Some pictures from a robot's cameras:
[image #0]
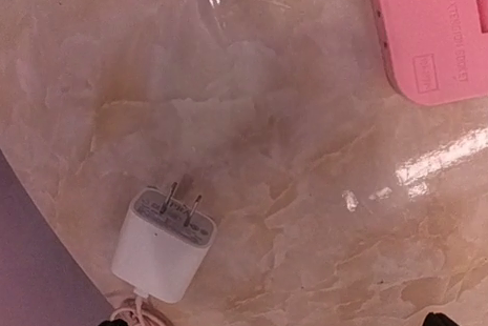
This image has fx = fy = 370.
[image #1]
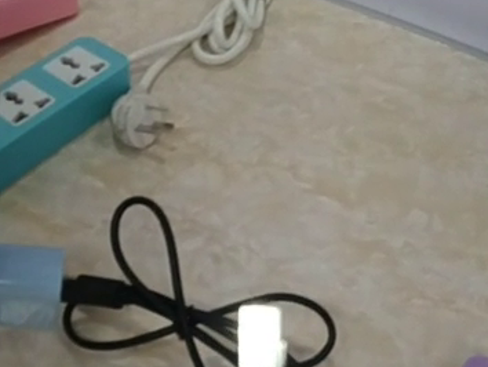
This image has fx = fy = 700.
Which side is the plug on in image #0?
left
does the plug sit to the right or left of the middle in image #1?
left
